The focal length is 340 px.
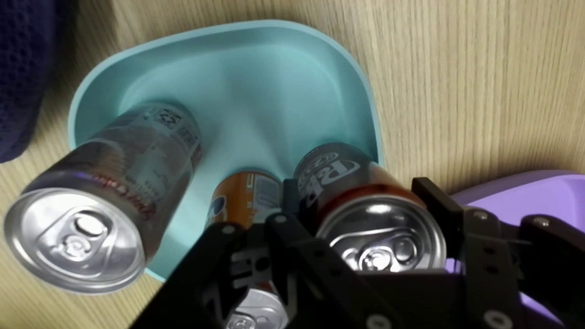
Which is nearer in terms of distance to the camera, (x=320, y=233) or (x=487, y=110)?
(x=320, y=233)

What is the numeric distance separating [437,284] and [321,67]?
16.3 cm

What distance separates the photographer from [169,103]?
0.222 meters

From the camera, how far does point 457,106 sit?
244mm

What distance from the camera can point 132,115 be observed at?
0.645 feet

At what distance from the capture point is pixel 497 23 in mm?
219

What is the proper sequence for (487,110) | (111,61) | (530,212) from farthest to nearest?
(530,212) → (487,110) → (111,61)

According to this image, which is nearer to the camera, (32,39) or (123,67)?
(32,39)

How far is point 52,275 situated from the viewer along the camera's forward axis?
0.458 feet

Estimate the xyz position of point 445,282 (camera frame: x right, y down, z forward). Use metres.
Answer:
(0.042, 0.033, 0.094)

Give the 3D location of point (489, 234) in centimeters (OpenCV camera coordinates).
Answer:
(6.6, 2.4, 11.4)

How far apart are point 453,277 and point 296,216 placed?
0.059m

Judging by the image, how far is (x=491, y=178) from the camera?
10.76 inches

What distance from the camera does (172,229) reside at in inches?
10.58

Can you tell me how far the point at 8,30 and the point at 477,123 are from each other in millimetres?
287

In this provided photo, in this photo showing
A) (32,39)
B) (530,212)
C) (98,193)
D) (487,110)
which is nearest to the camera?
(98,193)

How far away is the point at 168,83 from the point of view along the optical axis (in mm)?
220

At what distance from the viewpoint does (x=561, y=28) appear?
0.222m

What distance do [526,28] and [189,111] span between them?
231 mm

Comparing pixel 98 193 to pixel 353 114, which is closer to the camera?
pixel 98 193

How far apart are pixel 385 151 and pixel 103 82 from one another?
0.196m

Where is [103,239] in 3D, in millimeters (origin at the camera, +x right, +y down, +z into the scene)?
(-78, 31, 137)

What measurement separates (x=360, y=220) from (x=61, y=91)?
0.704 feet
